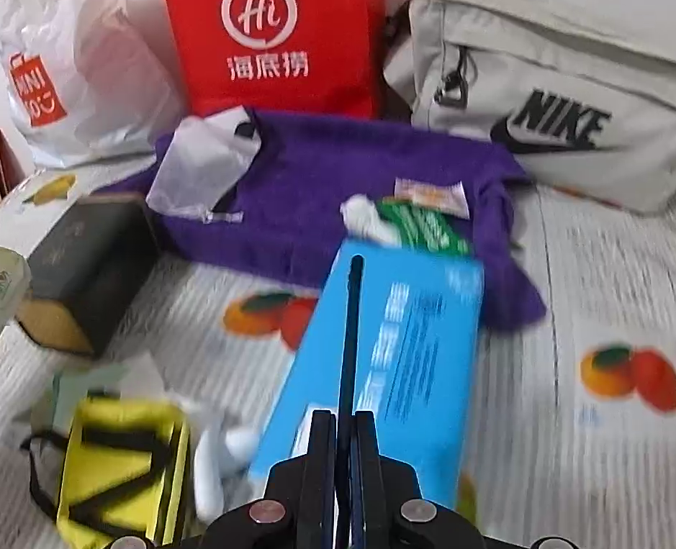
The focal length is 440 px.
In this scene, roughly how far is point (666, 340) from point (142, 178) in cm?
48.2

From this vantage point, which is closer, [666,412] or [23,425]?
[666,412]

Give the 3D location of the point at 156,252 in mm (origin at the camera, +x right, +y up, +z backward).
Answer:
(-153, 21, -352)

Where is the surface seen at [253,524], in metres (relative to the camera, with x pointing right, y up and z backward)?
(-0.016, -0.045, -0.070)

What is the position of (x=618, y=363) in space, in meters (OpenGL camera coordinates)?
(0.193, -0.057, -0.257)

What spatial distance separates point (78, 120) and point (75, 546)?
464 mm

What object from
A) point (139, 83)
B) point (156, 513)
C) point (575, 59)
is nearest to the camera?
point (156, 513)

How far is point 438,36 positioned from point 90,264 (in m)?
0.37

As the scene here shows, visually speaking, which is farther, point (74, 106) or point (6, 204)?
point (6, 204)

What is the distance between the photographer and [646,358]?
0.26m

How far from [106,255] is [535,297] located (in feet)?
1.02

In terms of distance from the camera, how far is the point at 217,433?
225 millimetres

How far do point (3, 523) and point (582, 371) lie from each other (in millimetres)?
394

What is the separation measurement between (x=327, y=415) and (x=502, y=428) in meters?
0.16

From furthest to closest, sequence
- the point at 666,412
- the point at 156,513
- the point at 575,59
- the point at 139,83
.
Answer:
1. the point at 139,83
2. the point at 575,59
3. the point at 666,412
4. the point at 156,513

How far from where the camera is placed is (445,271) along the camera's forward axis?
244 millimetres

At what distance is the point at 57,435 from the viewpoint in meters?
0.21

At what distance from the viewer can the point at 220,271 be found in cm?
34.5

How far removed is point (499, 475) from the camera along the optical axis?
212 millimetres

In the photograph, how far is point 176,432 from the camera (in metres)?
0.21

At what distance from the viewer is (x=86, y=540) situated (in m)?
0.17

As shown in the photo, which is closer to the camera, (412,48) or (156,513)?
(156,513)

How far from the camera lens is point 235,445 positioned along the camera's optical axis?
223mm
